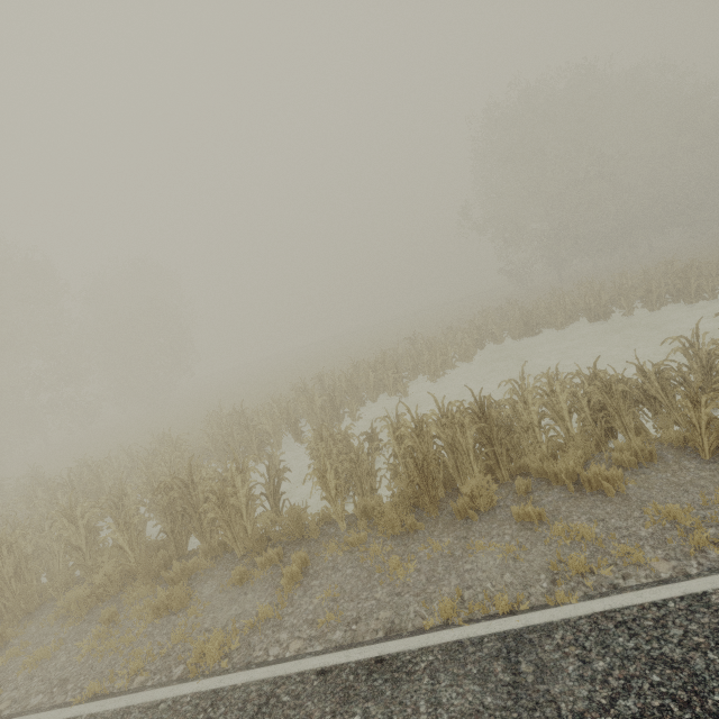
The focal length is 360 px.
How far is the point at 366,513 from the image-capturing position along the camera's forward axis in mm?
7215

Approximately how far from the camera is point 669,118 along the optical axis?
1168 inches

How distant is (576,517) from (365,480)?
14.0ft

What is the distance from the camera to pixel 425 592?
16.4 ft

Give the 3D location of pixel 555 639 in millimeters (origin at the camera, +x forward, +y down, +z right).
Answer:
(3713, 2895, 2025)

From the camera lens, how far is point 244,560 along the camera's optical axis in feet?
23.0

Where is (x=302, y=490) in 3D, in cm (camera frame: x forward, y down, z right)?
(1056, 385, -167)

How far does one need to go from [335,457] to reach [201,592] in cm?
363

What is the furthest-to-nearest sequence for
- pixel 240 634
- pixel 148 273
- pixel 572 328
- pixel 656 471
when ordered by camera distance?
pixel 148 273 → pixel 572 328 → pixel 656 471 → pixel 240 634

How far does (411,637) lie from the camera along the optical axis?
426 centimetres

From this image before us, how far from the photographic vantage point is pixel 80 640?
6.27m

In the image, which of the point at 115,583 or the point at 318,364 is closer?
the point at 115,583

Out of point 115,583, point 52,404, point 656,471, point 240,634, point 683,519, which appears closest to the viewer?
point 683,519

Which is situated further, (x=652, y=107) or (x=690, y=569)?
(x=652, y=107)

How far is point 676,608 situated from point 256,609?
5.21 m

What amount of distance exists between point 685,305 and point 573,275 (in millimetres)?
21829

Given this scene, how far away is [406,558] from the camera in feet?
18.9

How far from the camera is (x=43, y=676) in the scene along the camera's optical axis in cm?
571

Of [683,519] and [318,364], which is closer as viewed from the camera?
[683,519]

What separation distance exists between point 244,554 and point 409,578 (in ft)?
12.3
